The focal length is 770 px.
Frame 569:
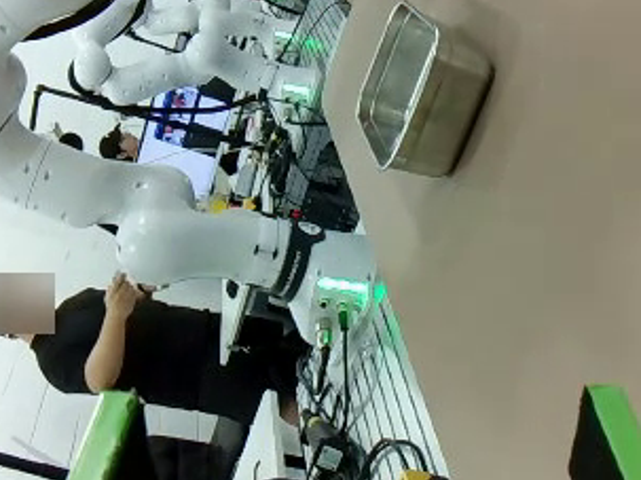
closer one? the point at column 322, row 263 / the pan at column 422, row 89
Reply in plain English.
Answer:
Looks like the pan at column 422, row 89.
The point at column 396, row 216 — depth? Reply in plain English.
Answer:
Approximately 28.8 inches.
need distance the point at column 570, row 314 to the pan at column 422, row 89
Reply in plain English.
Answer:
It's about 9.3 inches.
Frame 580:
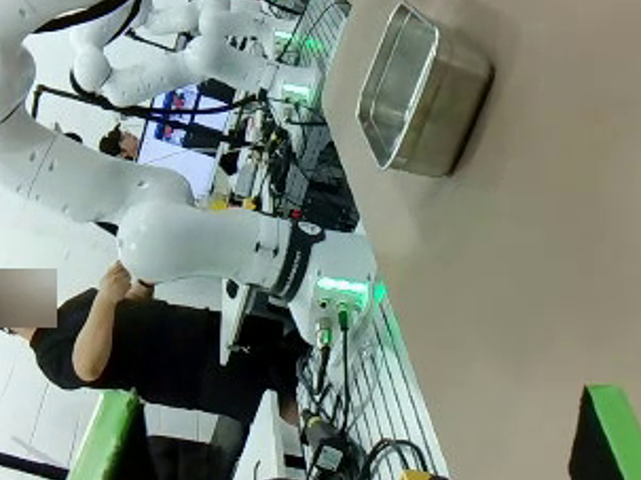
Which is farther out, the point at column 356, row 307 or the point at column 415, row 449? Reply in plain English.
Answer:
The more distant is the point at column 356, row 307.
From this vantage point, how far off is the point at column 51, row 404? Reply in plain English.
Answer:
Its depth is about 150.2 inches.
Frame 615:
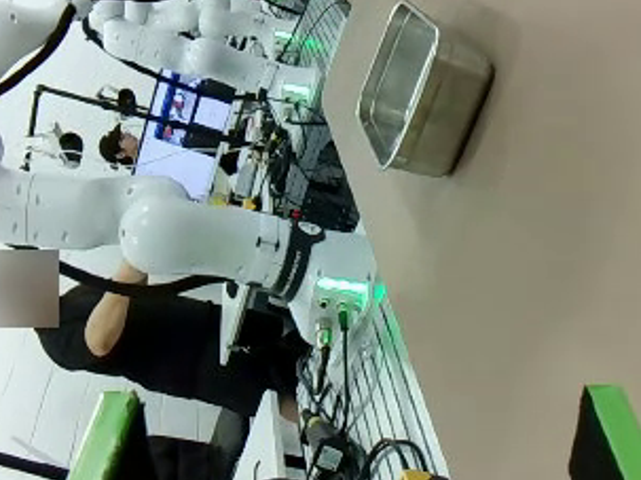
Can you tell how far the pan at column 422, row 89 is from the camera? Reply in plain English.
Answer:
Looks like 22.6 inches.
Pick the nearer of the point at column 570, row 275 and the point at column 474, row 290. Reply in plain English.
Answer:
The nearer one is the point at column 570, row 275.
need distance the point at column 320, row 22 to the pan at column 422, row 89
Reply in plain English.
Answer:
Close to 92.3 inches.
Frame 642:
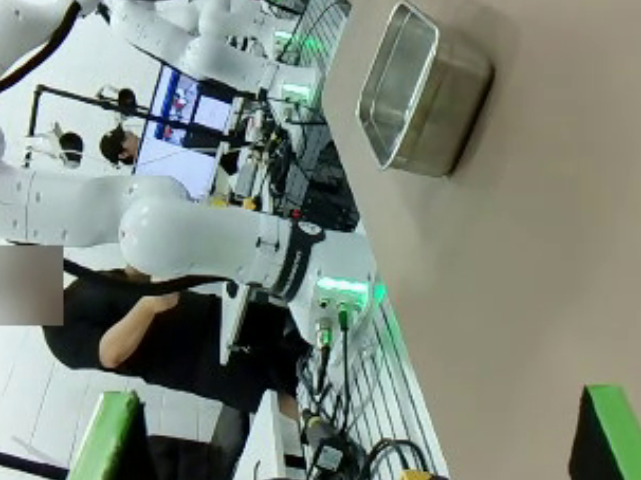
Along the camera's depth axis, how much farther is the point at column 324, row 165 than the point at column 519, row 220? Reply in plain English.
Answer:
Around 68.8 inches, I think.
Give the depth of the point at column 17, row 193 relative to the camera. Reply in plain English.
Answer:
38.8 inches.
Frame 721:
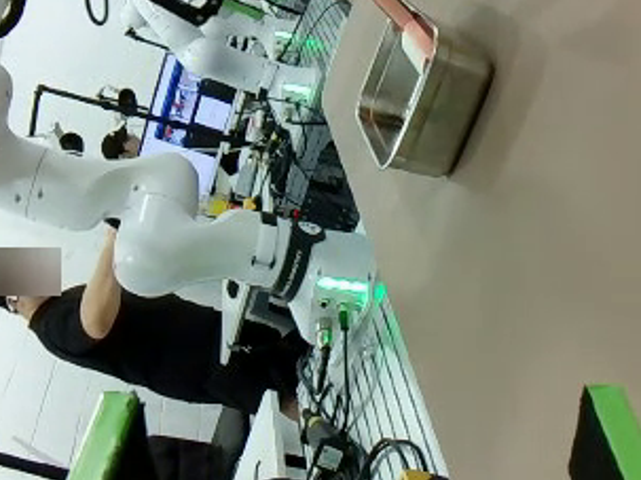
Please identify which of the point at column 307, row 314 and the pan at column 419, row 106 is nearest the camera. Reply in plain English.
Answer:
The pan at column 419, row 106, it seems.
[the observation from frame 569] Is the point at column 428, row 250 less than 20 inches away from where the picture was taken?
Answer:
Nope
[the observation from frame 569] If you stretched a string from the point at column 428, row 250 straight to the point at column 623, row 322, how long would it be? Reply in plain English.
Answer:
That's roughly 11.1 inches.
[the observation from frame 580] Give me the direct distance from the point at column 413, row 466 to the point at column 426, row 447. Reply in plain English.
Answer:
Estimated: 1.3 inches.
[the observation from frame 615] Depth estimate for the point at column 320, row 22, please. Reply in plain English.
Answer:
Maybe 110.5 inches.
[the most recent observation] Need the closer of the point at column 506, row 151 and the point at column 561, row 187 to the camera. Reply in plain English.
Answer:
The point at column 561, row 187 is closest.
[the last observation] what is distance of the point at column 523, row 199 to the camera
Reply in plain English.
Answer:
I'd say 19.4 inches.
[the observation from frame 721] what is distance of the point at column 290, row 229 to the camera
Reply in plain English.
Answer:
Approximately 45.3 inches.
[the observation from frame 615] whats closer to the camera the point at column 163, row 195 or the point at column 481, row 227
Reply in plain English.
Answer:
The point at column 481, row 227 is nearer.
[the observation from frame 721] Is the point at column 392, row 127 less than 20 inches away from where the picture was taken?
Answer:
Nope
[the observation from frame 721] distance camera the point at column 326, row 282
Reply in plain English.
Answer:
The depth is 45.1 inches.
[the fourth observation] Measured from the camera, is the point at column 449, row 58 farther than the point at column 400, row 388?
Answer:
Nope
